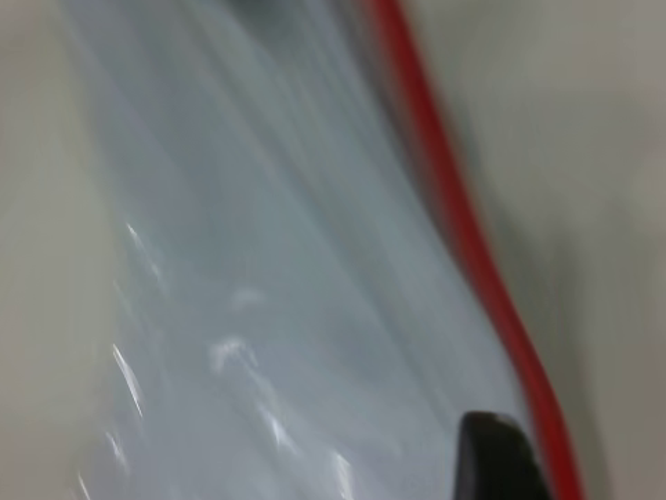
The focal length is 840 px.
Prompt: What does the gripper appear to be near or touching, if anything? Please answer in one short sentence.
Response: The dark fingertip at the lower edge overlaps a shiny, translucent plastic-like item with a red edge, although whether it is touching it is unclear.

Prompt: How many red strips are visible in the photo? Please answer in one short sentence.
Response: There is one red strip visible.

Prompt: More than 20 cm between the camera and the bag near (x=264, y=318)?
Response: yep

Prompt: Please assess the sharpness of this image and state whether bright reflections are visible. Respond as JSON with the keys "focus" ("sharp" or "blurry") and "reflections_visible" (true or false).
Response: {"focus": "blurry", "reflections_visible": true}

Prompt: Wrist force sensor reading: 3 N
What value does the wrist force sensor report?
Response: 3 N

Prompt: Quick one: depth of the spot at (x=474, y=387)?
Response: ~29.0 cm

